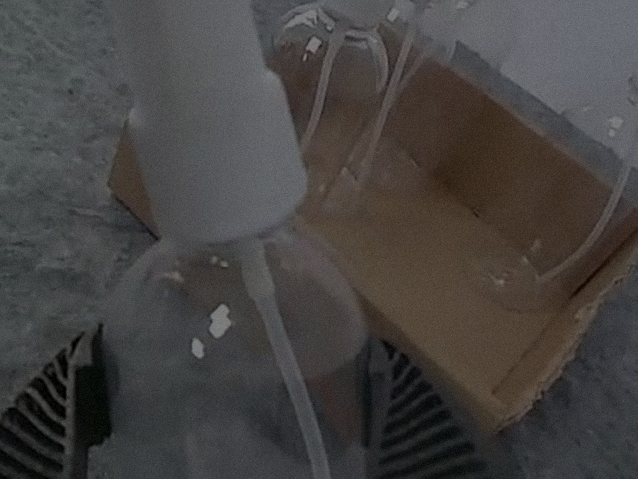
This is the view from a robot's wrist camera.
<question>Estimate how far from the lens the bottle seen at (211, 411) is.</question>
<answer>119 mm.</answer>
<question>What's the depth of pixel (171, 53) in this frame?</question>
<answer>101 mm.</answer>
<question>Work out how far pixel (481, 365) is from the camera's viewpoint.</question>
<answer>297 mm.</answer>
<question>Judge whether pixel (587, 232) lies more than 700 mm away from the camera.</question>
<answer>No.</answer>
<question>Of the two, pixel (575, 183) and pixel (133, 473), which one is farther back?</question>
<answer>Pixel (575, 183).</answer>
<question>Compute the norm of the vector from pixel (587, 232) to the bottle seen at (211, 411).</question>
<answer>246 mm.</answer>
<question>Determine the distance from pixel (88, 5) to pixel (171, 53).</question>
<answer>288 mm.</answer>
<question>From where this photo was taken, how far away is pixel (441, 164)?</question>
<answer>359 mm.</answer>
